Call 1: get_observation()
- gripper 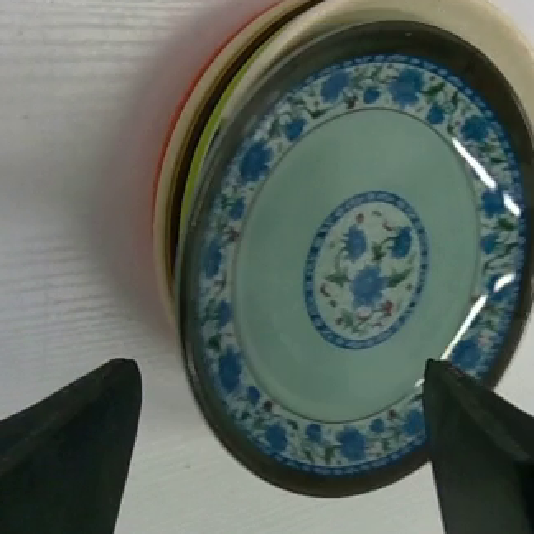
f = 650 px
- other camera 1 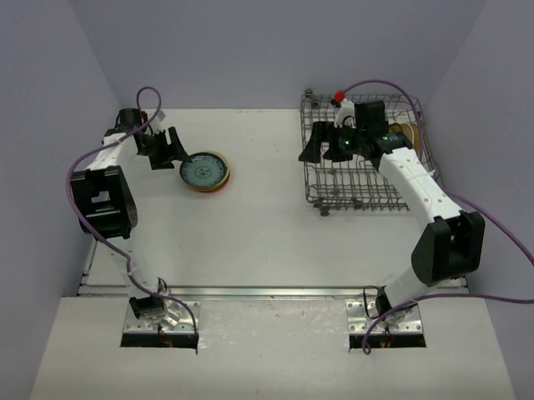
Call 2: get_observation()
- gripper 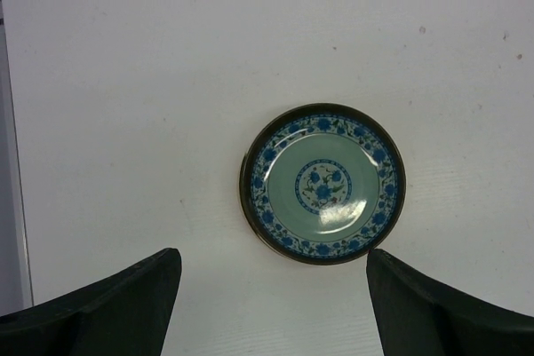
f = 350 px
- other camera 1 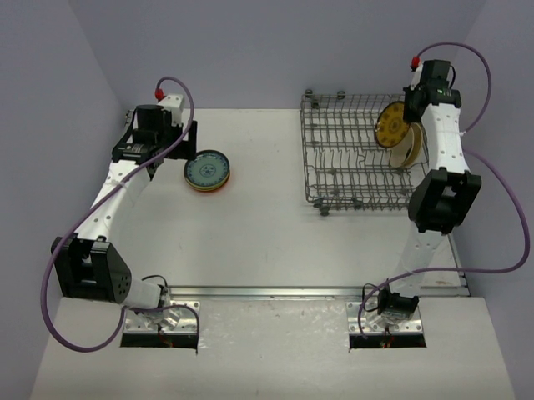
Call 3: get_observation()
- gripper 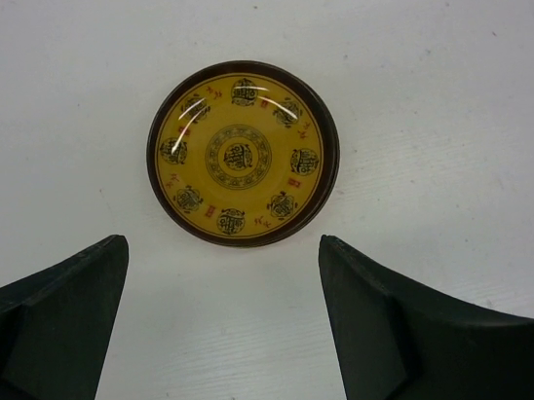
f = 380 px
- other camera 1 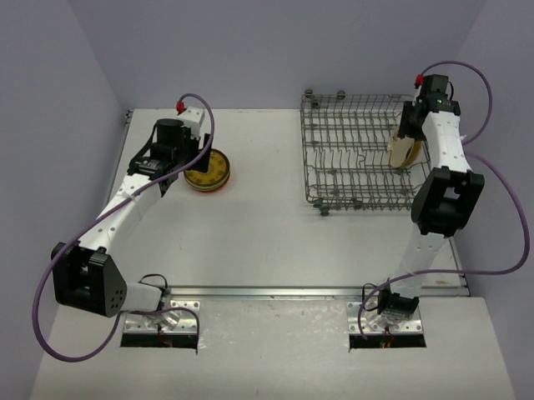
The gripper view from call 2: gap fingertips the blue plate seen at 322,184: 19 cm.
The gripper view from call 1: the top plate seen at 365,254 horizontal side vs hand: Right.
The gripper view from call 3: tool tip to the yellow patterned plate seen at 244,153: 17 cm.
